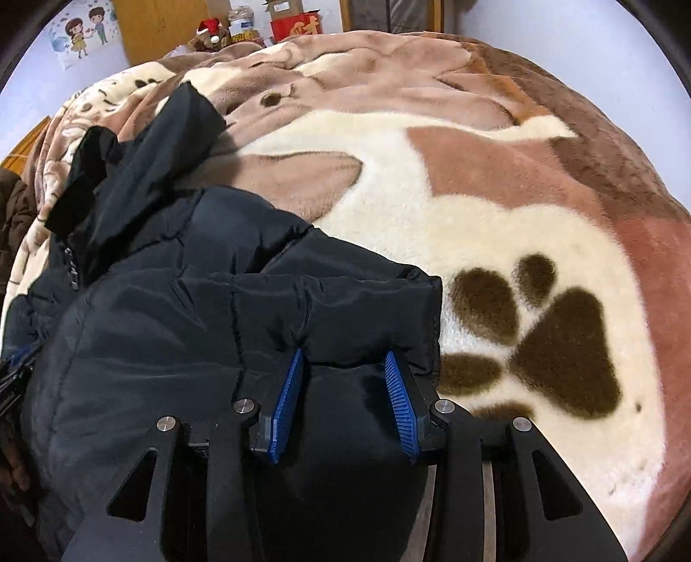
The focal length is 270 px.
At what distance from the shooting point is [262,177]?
0.196 m

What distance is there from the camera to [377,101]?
25.9 centimetres

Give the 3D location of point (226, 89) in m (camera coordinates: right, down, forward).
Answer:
(-0.190, -0.325, 0.309)

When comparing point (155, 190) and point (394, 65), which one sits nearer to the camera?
point (155, 190)

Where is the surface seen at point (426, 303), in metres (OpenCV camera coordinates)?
(0.036, 0.006, 0.113)

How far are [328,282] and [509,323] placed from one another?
0.311 feet

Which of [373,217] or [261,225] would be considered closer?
[261,225]

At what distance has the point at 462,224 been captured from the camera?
0.147 meters

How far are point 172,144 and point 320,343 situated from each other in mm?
169

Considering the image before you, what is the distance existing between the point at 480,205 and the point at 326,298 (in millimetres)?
120

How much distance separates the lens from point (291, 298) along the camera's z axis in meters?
0.115

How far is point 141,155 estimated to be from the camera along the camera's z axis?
0.139 m

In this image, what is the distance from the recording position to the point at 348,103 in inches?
10.34

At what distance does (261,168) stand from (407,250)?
14.5 cm

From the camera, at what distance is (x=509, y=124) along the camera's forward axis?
201 mm

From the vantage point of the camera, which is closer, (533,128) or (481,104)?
(533,128)

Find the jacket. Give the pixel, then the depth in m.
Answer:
(207,302), 0.117 m

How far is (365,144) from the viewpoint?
0.204 metres
